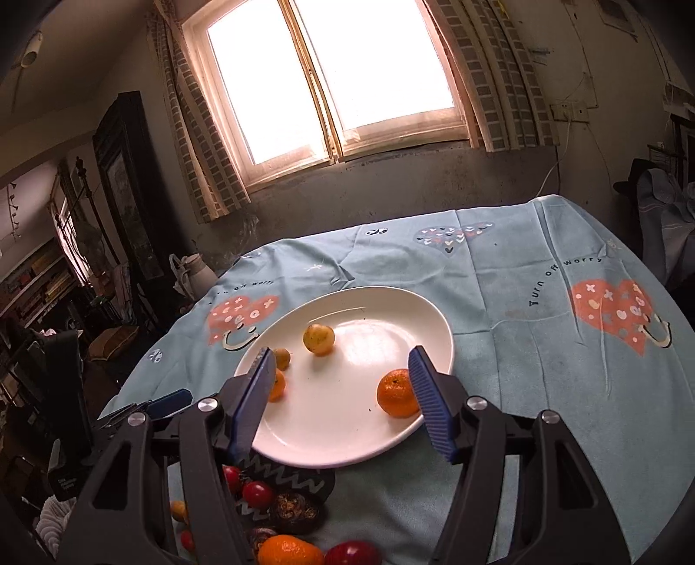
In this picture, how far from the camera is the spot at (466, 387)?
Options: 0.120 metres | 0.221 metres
0.221 metres
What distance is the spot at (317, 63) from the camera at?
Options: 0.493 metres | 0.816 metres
0.816 metres
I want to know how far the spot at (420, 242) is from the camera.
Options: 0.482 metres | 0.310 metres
0.482 metres
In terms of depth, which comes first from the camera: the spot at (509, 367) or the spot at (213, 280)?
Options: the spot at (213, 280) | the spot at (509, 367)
the spot at (509, 367)
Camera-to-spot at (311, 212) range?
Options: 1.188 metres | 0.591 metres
1.188 metres
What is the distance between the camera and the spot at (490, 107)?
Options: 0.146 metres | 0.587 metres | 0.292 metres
0.587 metres
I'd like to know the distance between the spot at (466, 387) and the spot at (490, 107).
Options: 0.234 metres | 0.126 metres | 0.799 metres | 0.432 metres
0.799 metres
